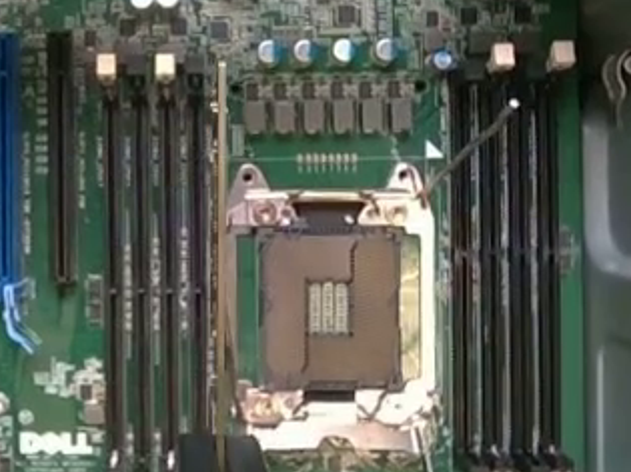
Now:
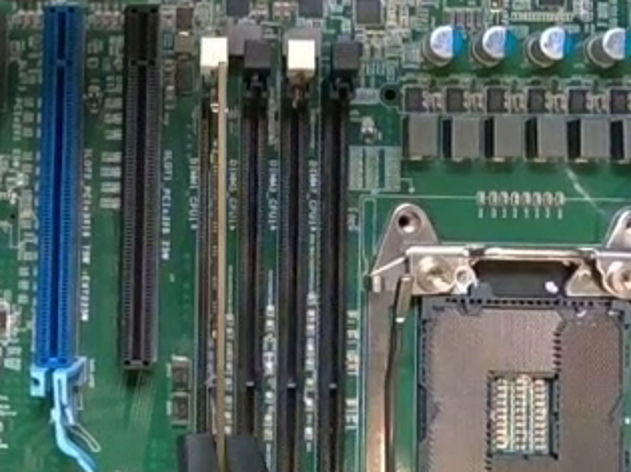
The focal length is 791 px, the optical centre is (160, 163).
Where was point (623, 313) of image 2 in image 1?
[395, 235]
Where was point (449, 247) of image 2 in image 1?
[276, 193]
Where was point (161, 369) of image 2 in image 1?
[81, 284]
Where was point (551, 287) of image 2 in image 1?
[348, 219]
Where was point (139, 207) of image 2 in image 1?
[61, 172]
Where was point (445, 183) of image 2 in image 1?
[275, 149]
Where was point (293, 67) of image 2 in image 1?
[160, 72]
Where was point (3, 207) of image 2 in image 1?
out of view
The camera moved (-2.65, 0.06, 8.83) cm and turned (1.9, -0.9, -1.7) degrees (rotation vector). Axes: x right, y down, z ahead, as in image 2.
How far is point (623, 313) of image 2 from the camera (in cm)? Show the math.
Match in image 1: (395, 235)
Lens distortion: small
With the camera's turn undone = (395, 235) rotated by (-1.9, 0.9, 1.7) degrees = (407, 269)
Shift in x = 407 - 623 = -216 px
Pixels from centre = 407 - 160 = 247 px
Depth = (focal length · move right - pixels from centre · move ahead) / shift = (791 · (-2.65) - 247 · 8.83) / (-216) = (-2096.15 - 2181.01) / (-216) = -4277.16 / (-216) = 19.8 cm
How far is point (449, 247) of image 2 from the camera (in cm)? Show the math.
Match in image 1: (276, 193)
Lens distortion: small
With the camera's turn undone = (276, 193) rotated by (-1.9, 0.9, 1.7) degrees = (288, 223)
Shift in x = 288 - 449 = -161 px
Pixels from centre = 288 - 160 = 128 px
Depth = (focal length · move right - pixels from centre · move ahead) / shift = (791 · (-2.65) - 128 · 8.83) / (-161) = (-2096.15 - 1130.24) / (-161) = -3226.39 / (-161) = 20.0 cm
